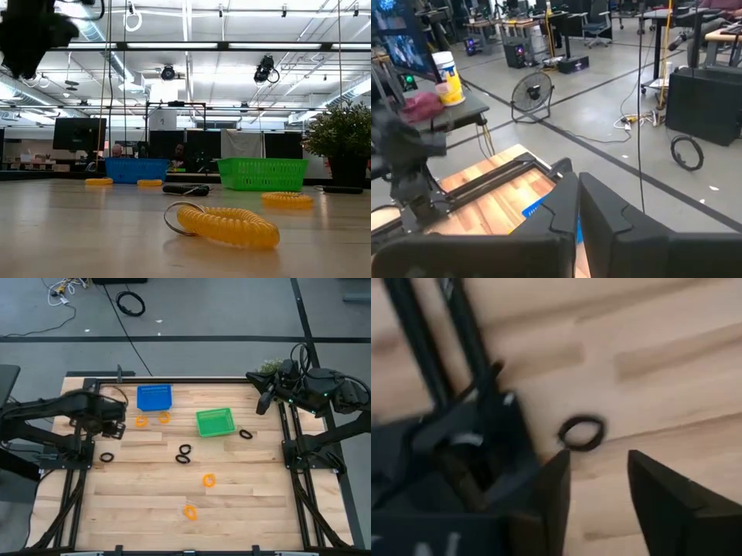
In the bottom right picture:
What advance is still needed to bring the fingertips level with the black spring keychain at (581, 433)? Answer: 17.7 cm
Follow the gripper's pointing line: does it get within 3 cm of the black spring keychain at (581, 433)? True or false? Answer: false
